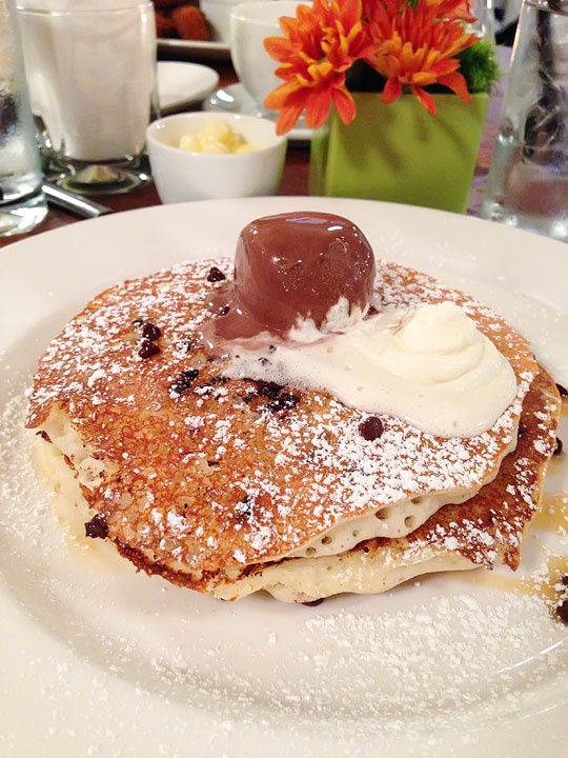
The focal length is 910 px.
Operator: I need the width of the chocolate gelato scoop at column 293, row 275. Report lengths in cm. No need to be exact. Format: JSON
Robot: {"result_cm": 5}
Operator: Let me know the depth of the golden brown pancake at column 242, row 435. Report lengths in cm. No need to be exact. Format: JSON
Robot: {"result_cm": 33}
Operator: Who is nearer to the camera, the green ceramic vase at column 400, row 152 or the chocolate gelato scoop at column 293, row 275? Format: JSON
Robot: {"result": "chocolate gelato scoop"}
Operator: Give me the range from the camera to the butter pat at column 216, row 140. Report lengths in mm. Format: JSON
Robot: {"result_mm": 483}
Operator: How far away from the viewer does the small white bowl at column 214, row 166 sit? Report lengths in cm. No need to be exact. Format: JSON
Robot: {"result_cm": 47}
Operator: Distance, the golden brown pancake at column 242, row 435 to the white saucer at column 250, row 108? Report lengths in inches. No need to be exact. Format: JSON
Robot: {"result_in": 15}
